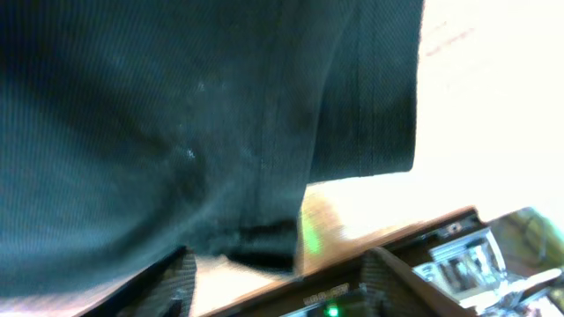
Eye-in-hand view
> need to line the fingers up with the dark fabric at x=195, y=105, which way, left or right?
left
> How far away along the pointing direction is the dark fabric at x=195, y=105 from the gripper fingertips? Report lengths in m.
0.022
